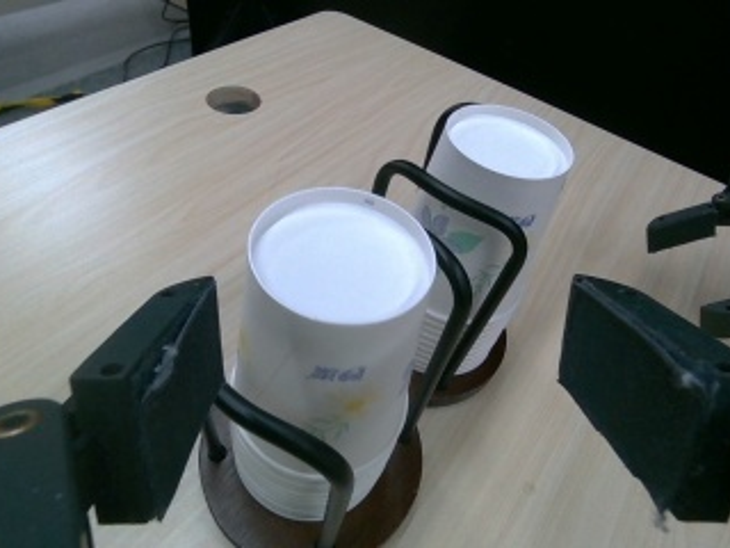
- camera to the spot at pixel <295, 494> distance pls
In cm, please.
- around 19.3 cm
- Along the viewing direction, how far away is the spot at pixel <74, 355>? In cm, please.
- around 25.8 cm
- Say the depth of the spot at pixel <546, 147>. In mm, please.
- around 208 mm
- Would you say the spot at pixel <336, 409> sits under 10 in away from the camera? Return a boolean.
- true
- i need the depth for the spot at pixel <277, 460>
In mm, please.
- around 178 mm
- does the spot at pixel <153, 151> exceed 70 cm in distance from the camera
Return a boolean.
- false
